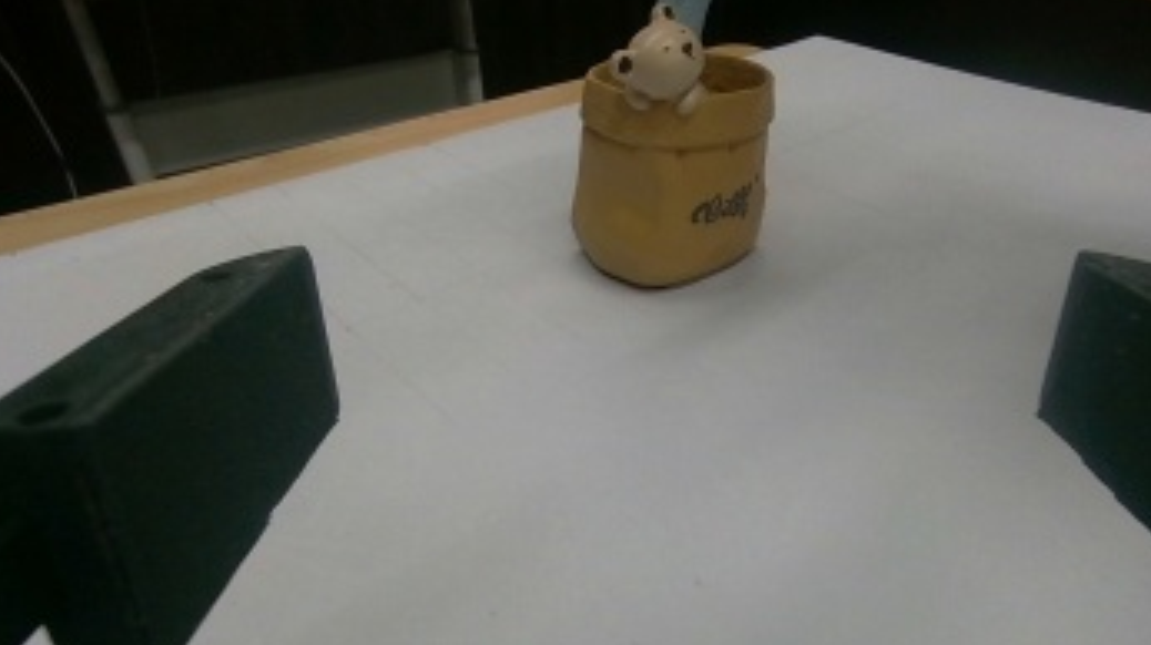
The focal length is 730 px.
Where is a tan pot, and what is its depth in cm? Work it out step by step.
Position in the image: (670, 194)
Edge pixels: (580, 160), (763, 177)
Span in pixels = sqrt((763 - 580)^2 + (177 - 160)^2) = 184 px
Physical span: about 7.4 cm
Distance = focal length * physical span / span in pixels = 730 * 7.4 / 184 = 29.4 cm
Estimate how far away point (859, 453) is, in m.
0.222
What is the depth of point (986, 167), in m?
0.423
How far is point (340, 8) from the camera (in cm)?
163.0
